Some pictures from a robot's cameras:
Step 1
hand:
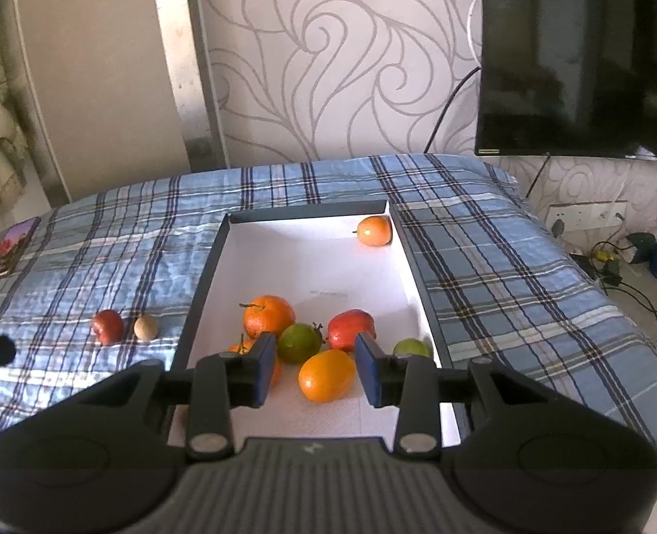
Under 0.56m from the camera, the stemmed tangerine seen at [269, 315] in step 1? Yes.
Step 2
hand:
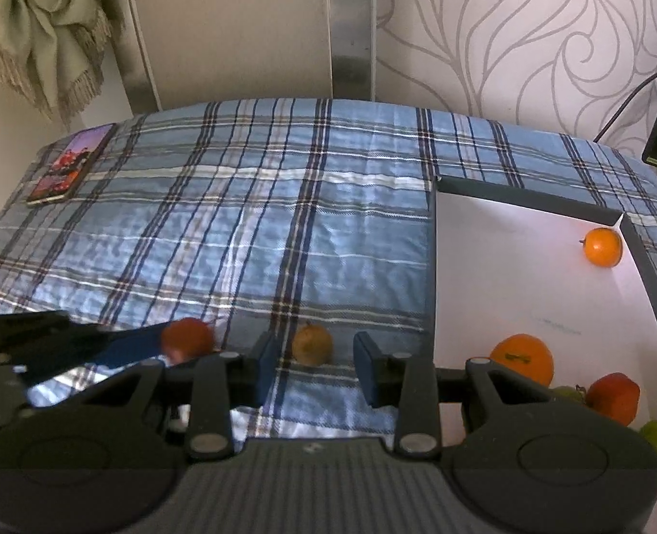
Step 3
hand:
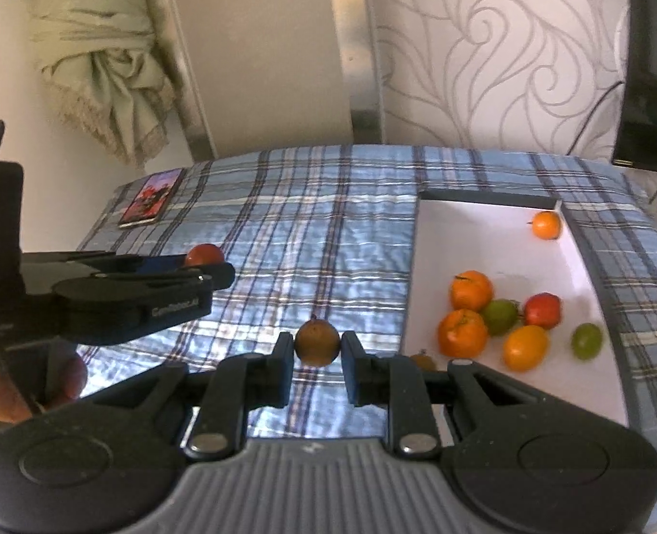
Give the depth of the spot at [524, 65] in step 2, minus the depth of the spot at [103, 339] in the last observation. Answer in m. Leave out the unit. 0.278
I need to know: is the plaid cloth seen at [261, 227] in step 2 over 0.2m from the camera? Yes.
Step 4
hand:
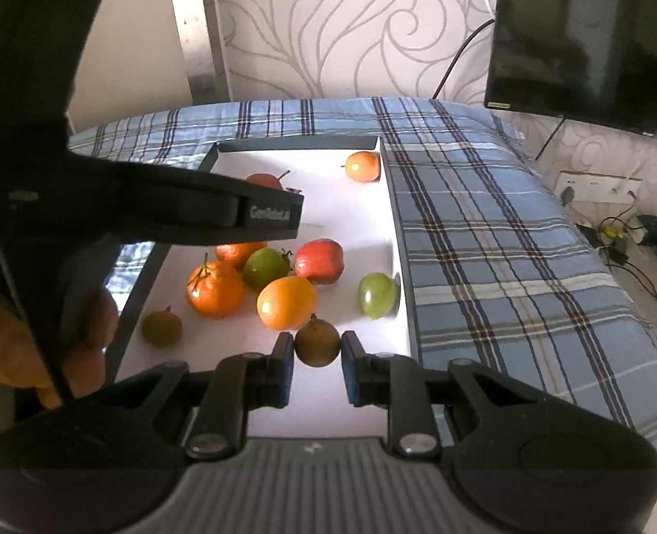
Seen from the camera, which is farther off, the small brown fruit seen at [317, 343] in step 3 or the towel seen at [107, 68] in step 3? towel
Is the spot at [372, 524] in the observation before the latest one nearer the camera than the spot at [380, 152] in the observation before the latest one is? Yes.
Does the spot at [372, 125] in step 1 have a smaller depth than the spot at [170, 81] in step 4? No.
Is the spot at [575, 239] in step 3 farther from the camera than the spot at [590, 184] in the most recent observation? No.
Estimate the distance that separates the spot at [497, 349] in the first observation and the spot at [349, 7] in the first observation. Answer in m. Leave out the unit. 0.542
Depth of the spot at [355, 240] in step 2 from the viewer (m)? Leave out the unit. 0.256
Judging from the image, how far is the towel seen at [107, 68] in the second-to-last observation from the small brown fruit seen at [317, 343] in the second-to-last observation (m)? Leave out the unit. 0.626
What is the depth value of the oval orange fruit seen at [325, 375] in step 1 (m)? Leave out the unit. 0.214
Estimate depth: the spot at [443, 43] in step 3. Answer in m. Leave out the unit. 0.500
